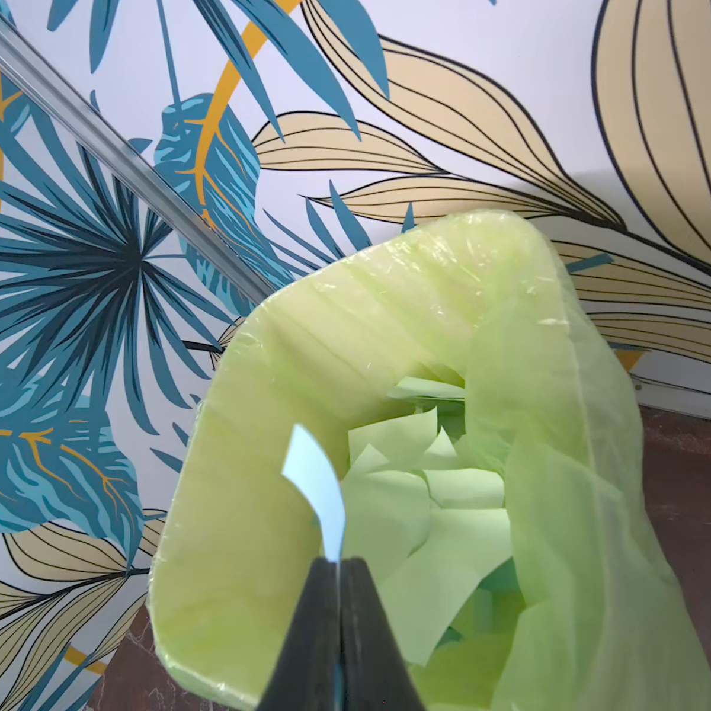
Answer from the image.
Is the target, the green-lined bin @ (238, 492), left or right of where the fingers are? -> left
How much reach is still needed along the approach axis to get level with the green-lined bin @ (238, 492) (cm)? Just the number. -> 12.4
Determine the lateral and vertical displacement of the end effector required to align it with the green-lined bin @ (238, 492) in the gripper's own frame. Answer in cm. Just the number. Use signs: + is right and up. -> (-6.3, -9.9)
